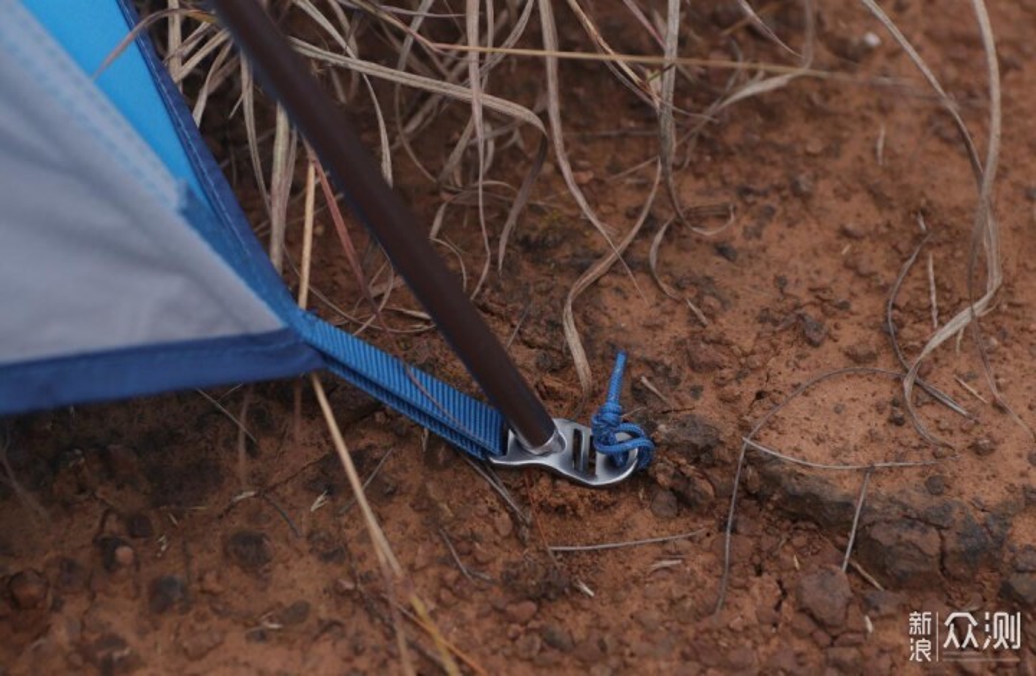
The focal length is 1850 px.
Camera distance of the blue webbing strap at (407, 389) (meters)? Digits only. 0.459
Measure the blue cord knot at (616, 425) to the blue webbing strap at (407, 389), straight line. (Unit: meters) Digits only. 0.054
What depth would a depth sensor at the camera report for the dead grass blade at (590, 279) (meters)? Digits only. 0.519
